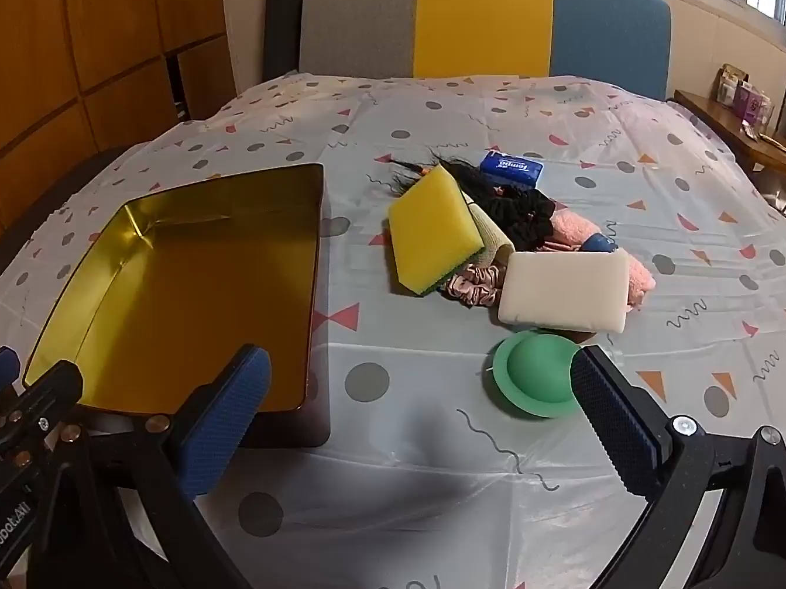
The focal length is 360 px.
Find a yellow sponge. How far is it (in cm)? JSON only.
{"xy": [433, 232], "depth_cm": 28.0}
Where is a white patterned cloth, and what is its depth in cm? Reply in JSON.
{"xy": [433, 488], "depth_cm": 17.3}
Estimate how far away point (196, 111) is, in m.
1.112
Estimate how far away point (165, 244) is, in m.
0.345
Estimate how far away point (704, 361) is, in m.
0.231
